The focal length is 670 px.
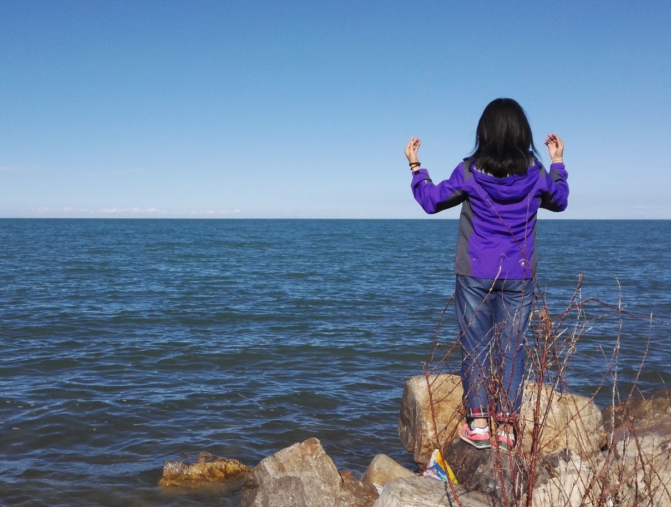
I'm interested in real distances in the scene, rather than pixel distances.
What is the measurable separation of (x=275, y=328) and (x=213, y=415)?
287 inches

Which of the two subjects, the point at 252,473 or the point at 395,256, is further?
the point at 395,256

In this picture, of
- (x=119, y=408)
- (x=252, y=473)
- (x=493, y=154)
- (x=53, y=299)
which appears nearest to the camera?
(x=493, y=154)

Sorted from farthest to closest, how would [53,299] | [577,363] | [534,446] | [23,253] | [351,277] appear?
[23,253], [351,277], [53,299], [577,363], [534,446]

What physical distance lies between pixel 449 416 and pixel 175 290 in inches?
761

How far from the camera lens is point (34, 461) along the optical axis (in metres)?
8.25

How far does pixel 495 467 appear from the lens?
184 inches

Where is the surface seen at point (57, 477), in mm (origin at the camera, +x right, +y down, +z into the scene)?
(-3381, 2725, 7813)

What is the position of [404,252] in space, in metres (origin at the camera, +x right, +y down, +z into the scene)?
(5.39, -0.03, 54.41)

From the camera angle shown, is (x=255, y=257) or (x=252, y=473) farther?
(x=255, y=257)

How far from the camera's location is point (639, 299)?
24751mm

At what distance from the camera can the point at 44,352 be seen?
14.0 m

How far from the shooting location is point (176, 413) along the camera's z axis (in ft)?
33.8

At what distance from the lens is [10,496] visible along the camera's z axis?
7213mm

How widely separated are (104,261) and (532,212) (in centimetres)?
3812

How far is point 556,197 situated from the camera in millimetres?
5284

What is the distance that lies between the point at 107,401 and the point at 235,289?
1543 cm

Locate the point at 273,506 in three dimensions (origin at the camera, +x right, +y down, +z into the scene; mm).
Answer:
(-564, 2277, 5987)

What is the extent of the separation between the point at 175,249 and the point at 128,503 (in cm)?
4775

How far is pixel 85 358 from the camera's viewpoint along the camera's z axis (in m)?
13.5

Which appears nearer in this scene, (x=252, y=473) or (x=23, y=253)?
(x=252, y=473)

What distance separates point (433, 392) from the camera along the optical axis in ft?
24.9

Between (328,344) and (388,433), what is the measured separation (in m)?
5.95
